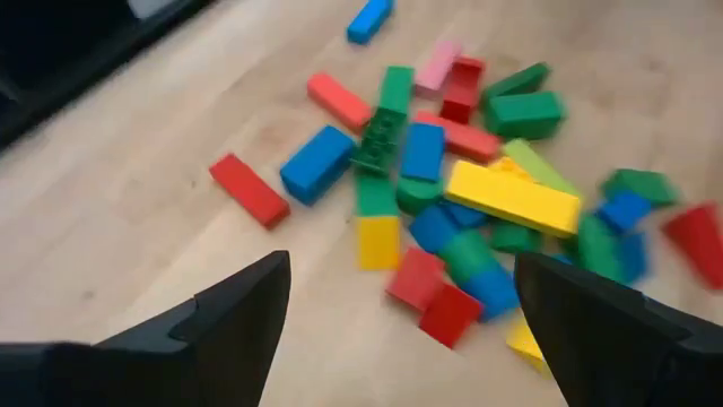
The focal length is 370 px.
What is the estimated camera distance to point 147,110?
0.354 metres

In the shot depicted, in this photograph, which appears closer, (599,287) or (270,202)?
(599,287)

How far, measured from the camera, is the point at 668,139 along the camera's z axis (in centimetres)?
33.3

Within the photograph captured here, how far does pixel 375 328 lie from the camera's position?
25.6cm

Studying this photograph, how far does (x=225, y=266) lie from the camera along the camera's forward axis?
0.278 meters

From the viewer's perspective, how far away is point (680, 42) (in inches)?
15.56

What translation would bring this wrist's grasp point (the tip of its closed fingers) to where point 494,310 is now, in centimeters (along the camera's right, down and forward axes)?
(7.7, 5.0, 13.6)

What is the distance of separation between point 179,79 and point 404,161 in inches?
10.15

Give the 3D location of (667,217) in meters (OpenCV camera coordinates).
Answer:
(0.246, 0.008, 0.294)

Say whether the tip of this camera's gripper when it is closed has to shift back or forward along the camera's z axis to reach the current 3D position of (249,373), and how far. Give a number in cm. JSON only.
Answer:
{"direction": "back", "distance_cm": 3.1}

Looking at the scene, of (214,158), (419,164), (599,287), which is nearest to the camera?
(599,287)

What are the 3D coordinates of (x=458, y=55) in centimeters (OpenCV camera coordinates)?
(9.5, -15.3, 36.9)

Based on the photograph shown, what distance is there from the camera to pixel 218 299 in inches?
2.89

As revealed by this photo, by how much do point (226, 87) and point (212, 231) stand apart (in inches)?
6.28

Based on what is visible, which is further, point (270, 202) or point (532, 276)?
point (270, 202)

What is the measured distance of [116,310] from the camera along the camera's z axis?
0.263 meters

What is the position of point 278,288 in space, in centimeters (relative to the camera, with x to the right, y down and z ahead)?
(-2.2, 2.1, 9.5)

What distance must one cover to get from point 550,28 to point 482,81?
0.405 feet

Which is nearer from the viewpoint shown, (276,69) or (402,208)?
(402,208)

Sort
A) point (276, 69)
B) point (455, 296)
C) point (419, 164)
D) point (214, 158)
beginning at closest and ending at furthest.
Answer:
1. point (455, 296)
2. point (419, 164)
3. point (214, 158)
4. point (276, 69)

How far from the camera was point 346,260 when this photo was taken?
280 mm

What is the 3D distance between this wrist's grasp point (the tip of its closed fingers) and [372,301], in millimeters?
163

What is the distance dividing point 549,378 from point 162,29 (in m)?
0.495

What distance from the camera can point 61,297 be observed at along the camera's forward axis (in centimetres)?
26.8

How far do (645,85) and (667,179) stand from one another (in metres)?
0.115

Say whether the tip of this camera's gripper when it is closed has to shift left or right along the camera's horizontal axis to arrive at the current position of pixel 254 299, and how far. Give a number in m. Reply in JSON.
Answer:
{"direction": "left", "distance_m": 0.034}

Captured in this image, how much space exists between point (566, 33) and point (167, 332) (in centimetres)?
48.0
